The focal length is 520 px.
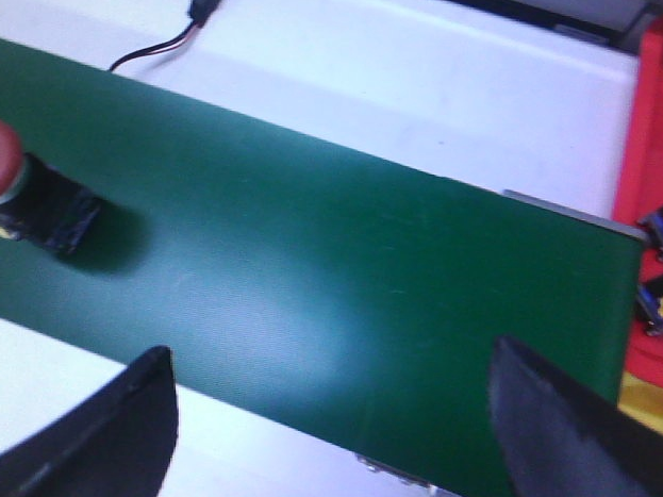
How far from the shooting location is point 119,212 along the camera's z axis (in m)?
0.28

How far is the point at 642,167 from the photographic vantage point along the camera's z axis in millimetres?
328

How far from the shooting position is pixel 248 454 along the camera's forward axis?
0.31 metres

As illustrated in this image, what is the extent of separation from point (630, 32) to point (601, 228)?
0.635 ft

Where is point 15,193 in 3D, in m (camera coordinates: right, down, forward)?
(-0.133, -0.023, 0.222)

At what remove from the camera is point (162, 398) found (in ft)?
0.34

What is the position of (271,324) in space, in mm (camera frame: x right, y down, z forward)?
(-30, 38, 261)

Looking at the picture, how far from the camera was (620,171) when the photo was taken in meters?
0.33

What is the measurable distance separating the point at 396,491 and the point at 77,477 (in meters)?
0.27

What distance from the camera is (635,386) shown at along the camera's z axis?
29.8 centimetres

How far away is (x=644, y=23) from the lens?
36.9 cm

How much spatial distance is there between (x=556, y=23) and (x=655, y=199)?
5.97 inches

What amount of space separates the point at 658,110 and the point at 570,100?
2.35 inches

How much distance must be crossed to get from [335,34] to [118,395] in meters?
0.36

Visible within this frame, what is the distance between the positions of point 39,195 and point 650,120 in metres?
0.35

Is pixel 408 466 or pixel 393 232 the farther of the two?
pixel 393 232

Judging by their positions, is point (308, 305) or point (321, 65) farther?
point (321, 65)

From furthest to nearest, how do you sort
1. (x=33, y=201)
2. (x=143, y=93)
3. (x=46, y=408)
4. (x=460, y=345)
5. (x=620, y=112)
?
(x=620, y=112)
(x=46, y=408)
(x=143, y=93)
(x=460, y=345)
(x=33, y=201)

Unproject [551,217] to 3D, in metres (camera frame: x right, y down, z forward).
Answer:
(0.116, -0.016, 0.278)

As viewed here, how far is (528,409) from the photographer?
0.313 feet

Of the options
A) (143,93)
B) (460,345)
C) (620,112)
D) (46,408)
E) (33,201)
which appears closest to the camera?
(33,201)

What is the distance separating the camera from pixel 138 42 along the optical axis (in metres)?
0.39

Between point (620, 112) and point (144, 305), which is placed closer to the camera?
point (144, 305)
